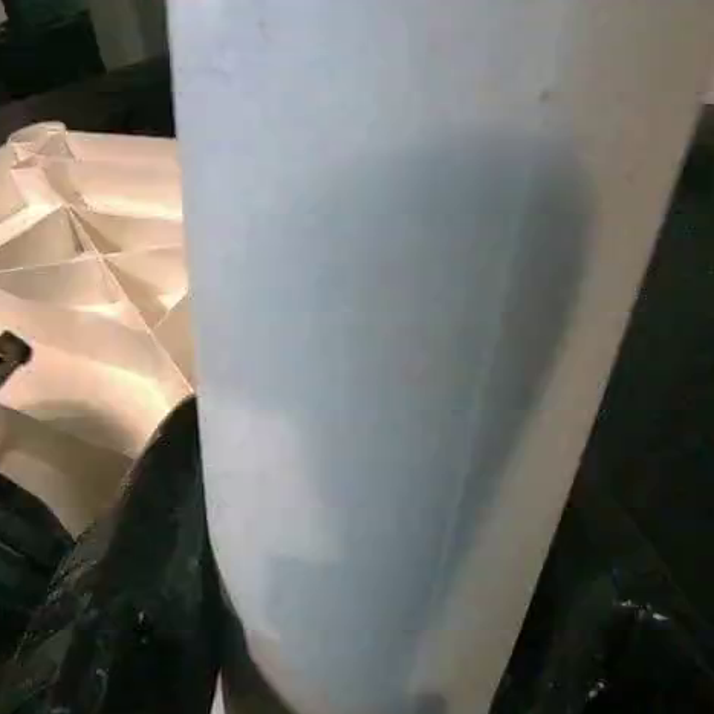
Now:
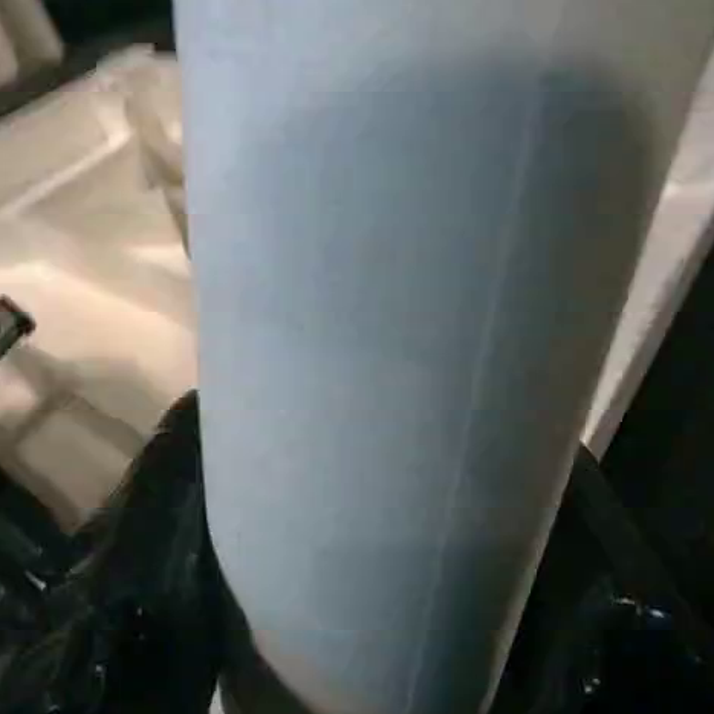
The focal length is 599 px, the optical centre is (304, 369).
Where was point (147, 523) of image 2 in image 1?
on the gripper
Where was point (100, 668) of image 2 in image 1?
on the gripper
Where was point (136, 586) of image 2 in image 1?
on the gripper
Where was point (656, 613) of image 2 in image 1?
on the gripper
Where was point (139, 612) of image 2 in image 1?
on the gripper
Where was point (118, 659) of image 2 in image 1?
on the gripper
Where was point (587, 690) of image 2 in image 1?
on the gripper
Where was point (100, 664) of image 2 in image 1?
on the gripper
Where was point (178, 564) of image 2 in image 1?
on the gripper
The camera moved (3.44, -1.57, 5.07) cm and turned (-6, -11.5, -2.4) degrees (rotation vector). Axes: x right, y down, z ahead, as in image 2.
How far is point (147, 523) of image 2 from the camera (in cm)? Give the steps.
Same point in image 1: it moves with the camera, so can't triangulate
Estimated depth ≈ 6.7 cm
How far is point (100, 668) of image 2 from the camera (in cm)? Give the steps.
Same point in image 1: it moves with the camera, so can't triangulate
Estimated depth ≈ 5.3 cm
